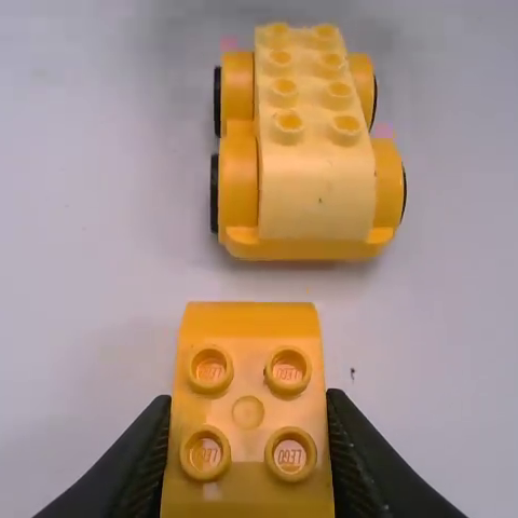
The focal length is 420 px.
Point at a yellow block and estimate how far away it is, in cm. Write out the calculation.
Position in the image: (248, 445)
Opposite edges: (172, 410), (325, 410)
Span in the image = 325 - 172 = 153 px
True span ≈ 3.1 cm
Depth = focal length · true span / span in the image = 420 · 3.1 / 153 = 8.5 cm
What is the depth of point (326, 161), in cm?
11.5
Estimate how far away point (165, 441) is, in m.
0.08
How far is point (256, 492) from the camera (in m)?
0.08
